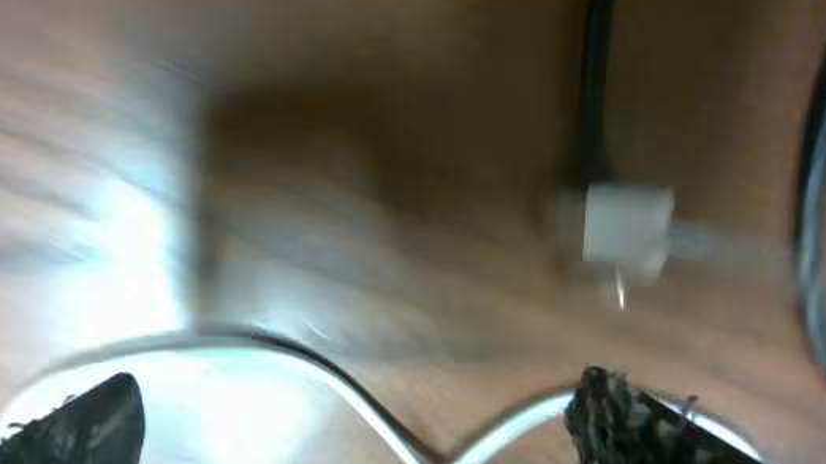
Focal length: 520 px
[INFO] finger alignment to the white plug at (613, 228) (cm; positive means left and up): (-5.8, 2.7)
[INFO] the white plug at (613, 228) depth (from camera) (cm): 11.3
